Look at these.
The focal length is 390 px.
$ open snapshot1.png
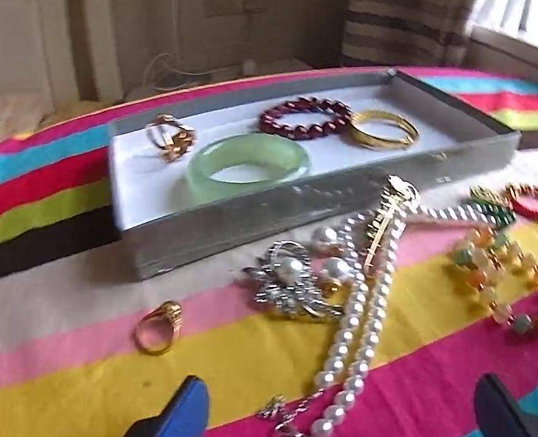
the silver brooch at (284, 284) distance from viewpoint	7 inches
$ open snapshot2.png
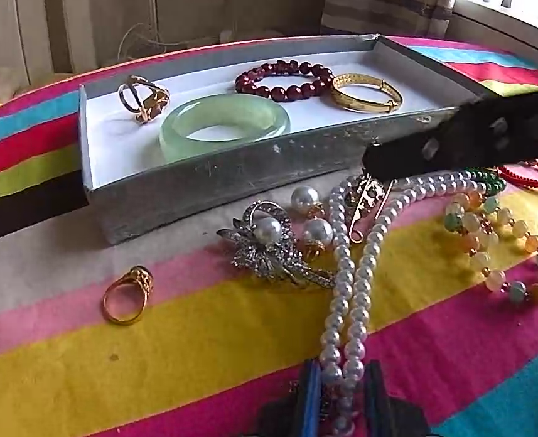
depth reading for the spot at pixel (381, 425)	3 inches
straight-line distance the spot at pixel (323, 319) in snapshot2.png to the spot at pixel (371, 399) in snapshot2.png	2 inches
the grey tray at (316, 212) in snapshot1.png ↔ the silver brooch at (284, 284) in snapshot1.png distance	2 inches
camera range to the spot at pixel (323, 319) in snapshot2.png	6 inches
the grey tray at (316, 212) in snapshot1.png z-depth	9 inches
